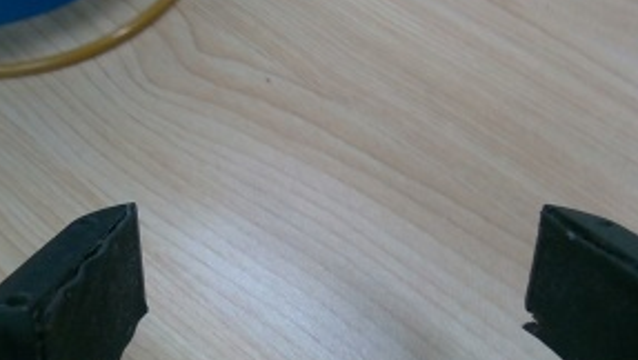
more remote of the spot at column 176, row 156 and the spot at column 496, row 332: spot at column 176, row 156
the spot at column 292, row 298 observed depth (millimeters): 151
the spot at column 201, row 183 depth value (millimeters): 171
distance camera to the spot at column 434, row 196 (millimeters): 172
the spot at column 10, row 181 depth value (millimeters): 167
